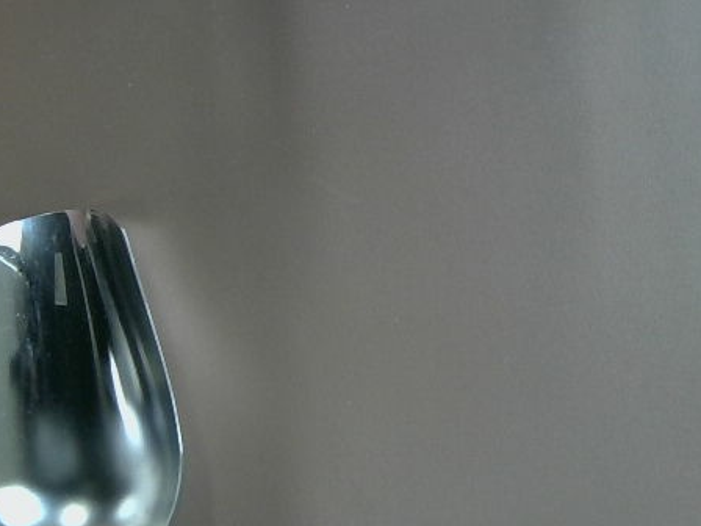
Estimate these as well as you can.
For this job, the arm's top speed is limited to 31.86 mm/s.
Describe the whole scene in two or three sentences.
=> A shiny, curved metal object with a rounded end sits at the lower left, with bright highlights and dark reflections on it. The rest of the view is a plain grey-brown surface with soft bands of shadow and nothing else on it.
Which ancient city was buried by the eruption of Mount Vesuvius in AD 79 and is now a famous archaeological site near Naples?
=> The city was Pompeii.
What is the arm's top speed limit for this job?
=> The arm's top speed limit is 31.86 mm/s.
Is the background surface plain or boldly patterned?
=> Plain
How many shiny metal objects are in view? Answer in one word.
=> One
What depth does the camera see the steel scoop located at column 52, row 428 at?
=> 10.9in.
